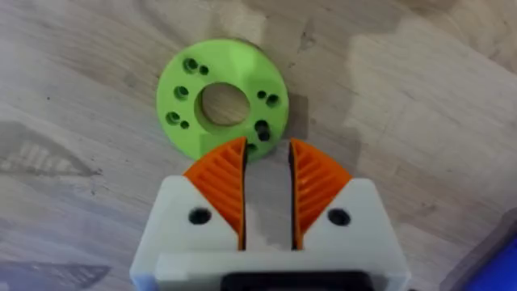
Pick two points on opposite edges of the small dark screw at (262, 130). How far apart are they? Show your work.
Real size: about 1.4 cm
Edges: (262, 120), (262, 141)
Size in pixels = 141 - 120 = 21 px
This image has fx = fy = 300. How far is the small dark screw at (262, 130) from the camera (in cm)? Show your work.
Depth = focal length * real size / size in pixels = 300 * 1.4 / 21 = 20.0 cm
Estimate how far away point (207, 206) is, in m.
0.142
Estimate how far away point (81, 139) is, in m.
0.226
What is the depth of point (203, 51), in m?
0.182
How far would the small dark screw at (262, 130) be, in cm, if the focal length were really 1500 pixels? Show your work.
Depth = focal length * real size / size in pixels = 1500 * 1.4 / 21 = 100.0 cm
